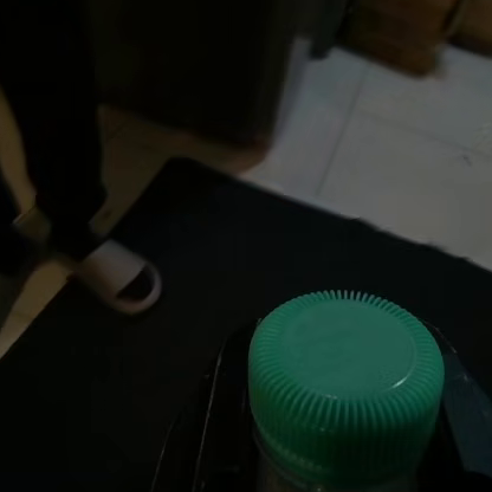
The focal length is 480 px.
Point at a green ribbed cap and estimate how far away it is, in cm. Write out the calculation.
Pixel: (348, 369)
Edges: (345, 292), (345, 486)
Apparent size = 486 - 292 = 194 px
True size ~ 2.9 cm
Distance = focal length * true size / apparent size = 480 * 2.9 / 194 = 7.2 cm
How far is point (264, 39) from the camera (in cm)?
107.5
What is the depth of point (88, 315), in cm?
89.7
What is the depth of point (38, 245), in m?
0.977
